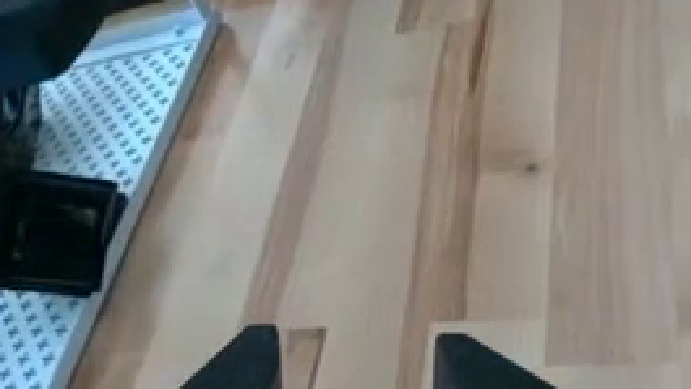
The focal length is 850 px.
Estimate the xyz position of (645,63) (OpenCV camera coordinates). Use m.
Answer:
(0.128, -0.056, 0.373)

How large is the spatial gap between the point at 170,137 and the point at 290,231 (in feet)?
0.386

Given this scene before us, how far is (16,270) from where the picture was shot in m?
0.392

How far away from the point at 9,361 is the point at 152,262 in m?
0.084

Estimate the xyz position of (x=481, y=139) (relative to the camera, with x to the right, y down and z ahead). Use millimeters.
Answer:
(59, -24, 380)

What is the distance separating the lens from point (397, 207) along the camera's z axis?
14.63 inches

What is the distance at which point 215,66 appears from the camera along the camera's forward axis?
505 millimetres

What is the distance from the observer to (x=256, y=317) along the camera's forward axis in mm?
360

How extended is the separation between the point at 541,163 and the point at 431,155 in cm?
5.1

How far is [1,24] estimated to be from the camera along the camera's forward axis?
312 mm

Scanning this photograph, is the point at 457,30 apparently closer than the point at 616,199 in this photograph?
No

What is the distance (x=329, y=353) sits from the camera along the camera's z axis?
0.333 m

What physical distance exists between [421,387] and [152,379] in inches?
4.84

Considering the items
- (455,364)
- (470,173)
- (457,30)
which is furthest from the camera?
(457,30)

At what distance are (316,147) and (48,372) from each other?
167mm

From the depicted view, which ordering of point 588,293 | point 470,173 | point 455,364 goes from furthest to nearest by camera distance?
point 470,173 → point 588,293 → point 455,364

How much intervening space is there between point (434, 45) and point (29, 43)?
20.8 centimetres

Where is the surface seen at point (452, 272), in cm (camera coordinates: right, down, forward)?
(4.1, 3.1, 33.7)

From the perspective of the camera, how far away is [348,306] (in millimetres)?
345

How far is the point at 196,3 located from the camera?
0.508 metres

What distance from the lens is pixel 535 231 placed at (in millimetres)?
336

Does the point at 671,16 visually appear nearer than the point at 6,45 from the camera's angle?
No
